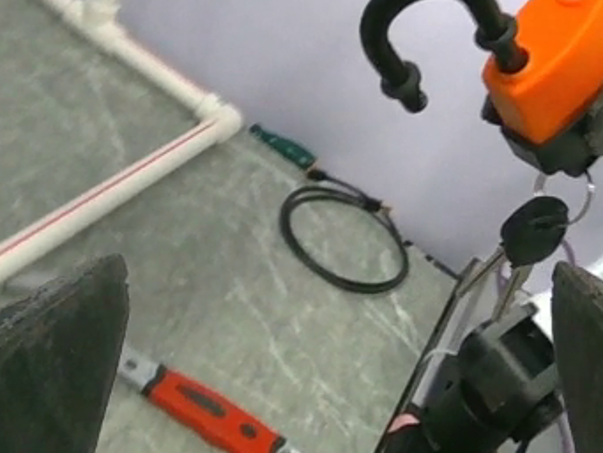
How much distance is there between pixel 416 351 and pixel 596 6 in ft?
1.92

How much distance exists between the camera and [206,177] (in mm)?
785

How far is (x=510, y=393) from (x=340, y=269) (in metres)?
0.26

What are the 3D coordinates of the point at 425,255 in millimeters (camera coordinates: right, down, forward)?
(145, 33, 879)

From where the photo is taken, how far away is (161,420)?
0.56 m

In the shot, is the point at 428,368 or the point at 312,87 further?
the point at 312,87

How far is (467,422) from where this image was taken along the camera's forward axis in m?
0.61

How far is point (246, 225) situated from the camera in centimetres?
75.7

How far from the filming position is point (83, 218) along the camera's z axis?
2.101 ft

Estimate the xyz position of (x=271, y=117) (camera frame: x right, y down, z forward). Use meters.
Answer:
(-0.034, -0.132, 0.926)

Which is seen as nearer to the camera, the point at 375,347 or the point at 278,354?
the point at 278,354

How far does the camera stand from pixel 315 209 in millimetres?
831

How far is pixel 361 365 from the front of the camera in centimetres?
69.0

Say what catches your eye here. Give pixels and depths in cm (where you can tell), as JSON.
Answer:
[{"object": "key", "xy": [533, 230]}, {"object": "padlock", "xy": [557, 50], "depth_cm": 18.2}]

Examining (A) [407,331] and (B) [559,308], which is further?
(A) [407,331]

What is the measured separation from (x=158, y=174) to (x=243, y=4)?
0.26 m

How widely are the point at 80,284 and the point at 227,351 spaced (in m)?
0.51

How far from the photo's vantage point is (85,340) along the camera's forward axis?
0.13 m
